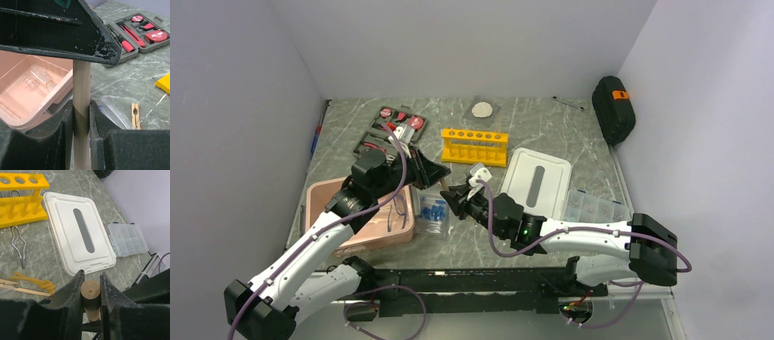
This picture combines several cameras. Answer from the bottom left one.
Input: how about the surface at (x=20, y=249), is it farther than 550 mm from the camera
a: No
b: Yes
Output: a: No
Input: Depth estimate for the surface at (x=118, y=271), please.
a: 567 mm
b: 396 mm
Output: a: 567 mm
Input: In terms of depth, which comes first from the camera: the surface at (x=117, y=237) or the surface at (x=67, y=318)?
a: the surface at (x=117, y=237)
b: the surface at (x=67, y=318)
Output: b: the surface at (x=67, y=318)
Input: Out of the surface at (x=142, y=278) and the surface at (x=110, y=261), which is closer in?
a: the surface at (x=142, y=278)
b: the surface at (x=110, y=261)
Output: b: the surface at (x=110, y=261)
Input: The surface at (x=154, y=270) — depth?
a: 703 mm
b: 1269 mm
c: 390 mm
Output: a: 703 mm
Input: Any idea how far the surface at (x=110, y=261) is from the surface at (x=142, y=278)?
a: 378 mm
b: 191 mm
c: 749 mm
d: 97 mm
Output: b: 191 mm
